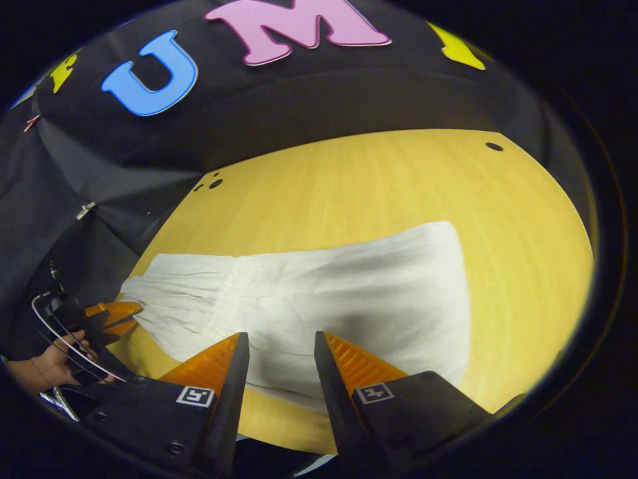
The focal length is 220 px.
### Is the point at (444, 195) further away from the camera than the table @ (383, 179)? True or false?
False.

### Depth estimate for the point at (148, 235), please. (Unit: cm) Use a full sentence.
The range from the camera to the point at (148, 235) is 72.6 centimeters.

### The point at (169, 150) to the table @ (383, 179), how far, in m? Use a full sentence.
The point at (169, 150) and the table @ (383, 179) are 0.620 meters apart.

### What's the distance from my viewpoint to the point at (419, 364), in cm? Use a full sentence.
Seen from the camera, the point at (419, 364) lies at a depth of 14.2 centimeters.

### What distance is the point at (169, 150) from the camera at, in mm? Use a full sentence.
The distance from the camera to the point at (169, 150) is 487 millimeters.

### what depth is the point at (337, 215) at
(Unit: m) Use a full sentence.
The distance between the lens and the point at (337, 215) is 0.311 meters.

